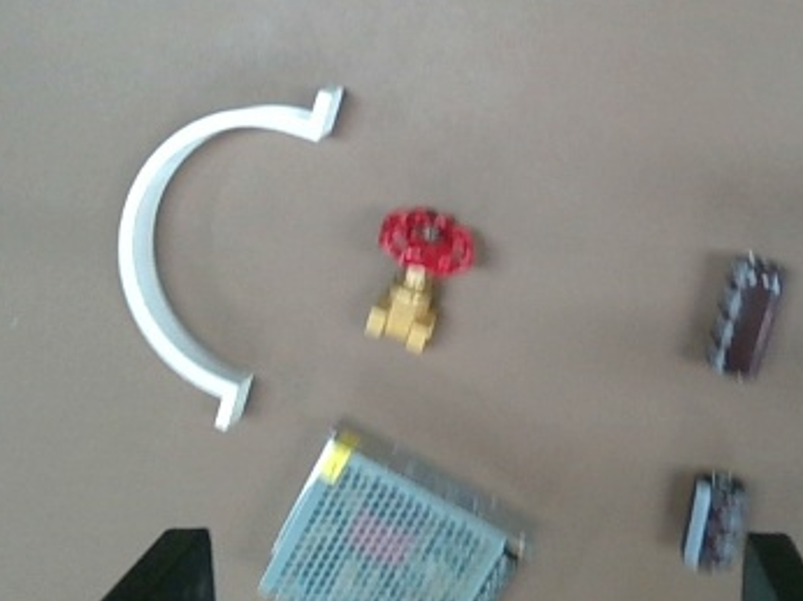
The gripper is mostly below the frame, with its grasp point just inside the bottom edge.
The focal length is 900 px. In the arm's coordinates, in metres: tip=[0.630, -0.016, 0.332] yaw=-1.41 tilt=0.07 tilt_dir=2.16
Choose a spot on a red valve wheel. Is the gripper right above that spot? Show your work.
Red valve wheel: at (421, 237)
Spot straight below the gripper: (554, 281)
Offset right in the image ≈ -0.068 m
Offset up in the image ≈ 0.028 m
Image right, in the arm's axes = (cos(yaw), sin(yaw)) = (cos(-1.41), sin(-1.41)) = (0.160, -0.987)
Image up, in the arm's axes = (-sin(yaw), cos(yaw)) = (0.987, 0.160)
Move = offset right * image right + offset up * image up = -0.068 * (0.160, -0.987) + 0.028 * (0.987, 0.160) = (0.017, 0.072) m
New position = tip + move = (0.630, -0.016) + (0.017, 0.072) = (0.647, 0.056) m
Distance to move = sqrt(0.017^2 + 0.072^2) = 0.074 m
Lined up (within 0.02 m)? 0.074 >= 0.02, so no
